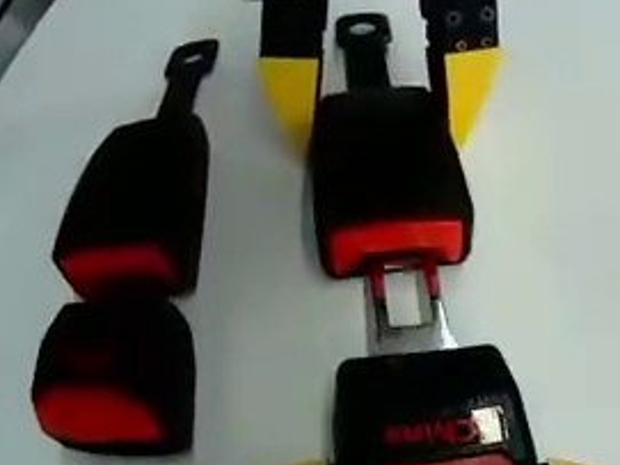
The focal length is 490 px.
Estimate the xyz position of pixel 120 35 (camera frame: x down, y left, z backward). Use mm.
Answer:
(-135, 139, -303)

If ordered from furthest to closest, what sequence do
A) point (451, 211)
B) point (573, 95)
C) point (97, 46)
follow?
1. point (97, 46)
2. point (573, 95)
3. point (451, 211)

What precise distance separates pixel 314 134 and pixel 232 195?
45mm

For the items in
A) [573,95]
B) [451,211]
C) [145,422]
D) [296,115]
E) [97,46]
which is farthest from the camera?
[97,46]

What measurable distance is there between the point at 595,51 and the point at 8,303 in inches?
13.05

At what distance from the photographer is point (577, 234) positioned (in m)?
0.166

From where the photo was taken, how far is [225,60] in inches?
10.21

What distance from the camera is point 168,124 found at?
19.3cm

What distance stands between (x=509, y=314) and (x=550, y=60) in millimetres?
158

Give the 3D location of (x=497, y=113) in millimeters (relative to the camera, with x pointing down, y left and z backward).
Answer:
(-56, -85, -208)

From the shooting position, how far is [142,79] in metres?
0.264

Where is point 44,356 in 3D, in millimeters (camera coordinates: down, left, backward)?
(37, 87, -135)

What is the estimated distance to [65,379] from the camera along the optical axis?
129mm

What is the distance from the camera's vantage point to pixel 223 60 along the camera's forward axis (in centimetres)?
26.0

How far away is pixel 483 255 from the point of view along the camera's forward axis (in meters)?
0.167

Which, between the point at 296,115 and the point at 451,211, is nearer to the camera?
the point at 451,211

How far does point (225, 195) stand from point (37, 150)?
134mm

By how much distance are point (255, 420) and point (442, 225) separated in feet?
0.281

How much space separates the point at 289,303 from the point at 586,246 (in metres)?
0.113

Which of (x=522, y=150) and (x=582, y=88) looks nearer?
(x=522, y=150)

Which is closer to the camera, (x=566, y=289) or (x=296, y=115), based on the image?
(x=566, y=289)

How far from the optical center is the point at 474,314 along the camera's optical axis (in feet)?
0.506

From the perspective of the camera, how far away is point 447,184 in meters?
0.151
